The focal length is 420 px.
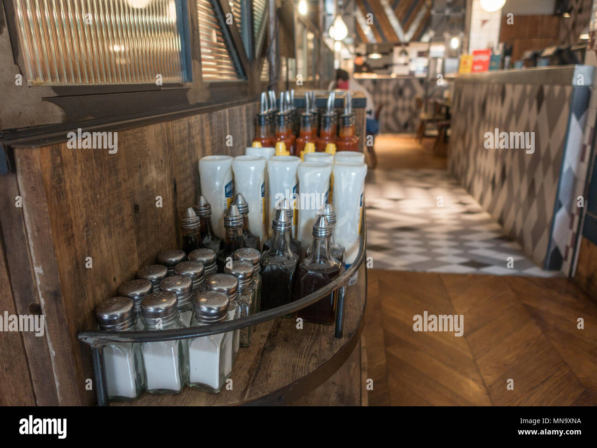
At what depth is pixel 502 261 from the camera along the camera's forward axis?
9.87ft

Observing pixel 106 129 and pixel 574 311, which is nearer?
pixel 106 129

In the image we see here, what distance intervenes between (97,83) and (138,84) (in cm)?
15

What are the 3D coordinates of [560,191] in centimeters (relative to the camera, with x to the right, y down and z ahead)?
(171, -21, 271)

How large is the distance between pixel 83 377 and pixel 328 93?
202 centimetres

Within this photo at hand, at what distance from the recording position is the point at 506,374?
1799mm

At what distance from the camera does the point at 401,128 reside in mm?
11044

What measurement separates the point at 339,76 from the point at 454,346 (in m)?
4.31

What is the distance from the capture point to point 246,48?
196 cm

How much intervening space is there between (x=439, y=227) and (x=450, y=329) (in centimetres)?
172

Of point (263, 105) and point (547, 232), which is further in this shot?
point (547, 232)

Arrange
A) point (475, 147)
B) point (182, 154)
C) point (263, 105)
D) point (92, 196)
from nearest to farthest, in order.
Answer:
point (92, 196) < point (182, 154) < point (263, 105) < point (475, 147)

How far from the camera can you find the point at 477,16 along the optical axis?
5725 millimetres

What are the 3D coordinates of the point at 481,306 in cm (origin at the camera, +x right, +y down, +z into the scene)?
(104, 47, 238)

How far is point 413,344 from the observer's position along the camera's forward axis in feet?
6.68

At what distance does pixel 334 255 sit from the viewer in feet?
3.20

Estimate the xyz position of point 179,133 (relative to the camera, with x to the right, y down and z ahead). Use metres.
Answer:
(-0.30, -0.23, 1.05)

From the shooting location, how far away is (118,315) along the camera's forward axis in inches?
26.6

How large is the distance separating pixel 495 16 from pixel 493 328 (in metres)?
5.22

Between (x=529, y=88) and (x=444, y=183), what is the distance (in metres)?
2.30

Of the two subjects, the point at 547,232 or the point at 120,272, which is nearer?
the point at 120,272

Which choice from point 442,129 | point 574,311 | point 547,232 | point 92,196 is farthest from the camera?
point 442,129

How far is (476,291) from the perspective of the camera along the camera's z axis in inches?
100
